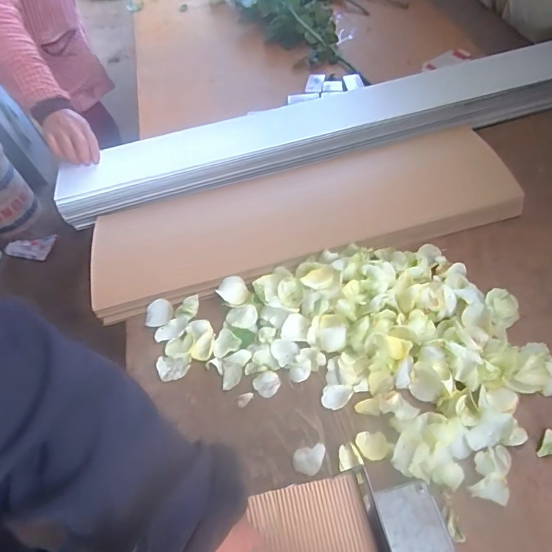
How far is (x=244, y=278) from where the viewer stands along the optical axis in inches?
27.69

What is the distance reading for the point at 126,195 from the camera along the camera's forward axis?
806mm

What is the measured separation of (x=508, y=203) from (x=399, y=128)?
0.254m

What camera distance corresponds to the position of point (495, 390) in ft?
1.807

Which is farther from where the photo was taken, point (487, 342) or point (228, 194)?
point (228, 194)

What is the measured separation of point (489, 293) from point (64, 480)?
0.558 meters

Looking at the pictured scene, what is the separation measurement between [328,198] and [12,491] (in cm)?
60.6

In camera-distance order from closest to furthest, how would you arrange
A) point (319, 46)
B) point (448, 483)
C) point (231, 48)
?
point (448, 483) → point (319, 46) → point (231, 48)

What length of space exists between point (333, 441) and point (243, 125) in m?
0.607

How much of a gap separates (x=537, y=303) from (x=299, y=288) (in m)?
0.340

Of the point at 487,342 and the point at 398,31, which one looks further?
the point at 398,31

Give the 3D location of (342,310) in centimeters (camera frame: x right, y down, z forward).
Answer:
(9.4, 4.8, 63.0)

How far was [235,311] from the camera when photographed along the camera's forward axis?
676 mm

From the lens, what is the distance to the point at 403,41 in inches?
43.50

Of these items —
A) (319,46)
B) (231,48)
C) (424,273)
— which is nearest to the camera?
(424,273)

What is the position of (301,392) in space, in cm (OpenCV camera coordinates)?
(3.5, 15.5, 59.8)

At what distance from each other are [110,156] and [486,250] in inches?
26.75

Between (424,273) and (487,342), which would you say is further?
(424,273)

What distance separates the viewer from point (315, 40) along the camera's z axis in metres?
1.093

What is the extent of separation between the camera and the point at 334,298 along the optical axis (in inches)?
25.32

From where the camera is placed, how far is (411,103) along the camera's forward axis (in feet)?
2.755

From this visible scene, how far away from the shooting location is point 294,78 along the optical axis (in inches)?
43.22

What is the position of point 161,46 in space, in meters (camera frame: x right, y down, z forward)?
(-0.309, -0.625, 1.235)
